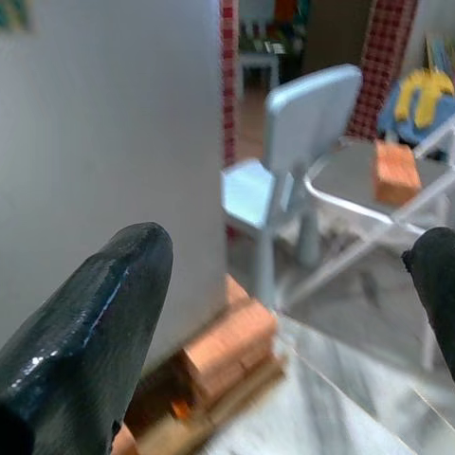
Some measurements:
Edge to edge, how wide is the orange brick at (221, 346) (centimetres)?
It measures about 8.6 centimetres.

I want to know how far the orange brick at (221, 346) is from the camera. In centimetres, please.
78.8 centimetres or so.

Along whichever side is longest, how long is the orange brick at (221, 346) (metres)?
0.211 metres.

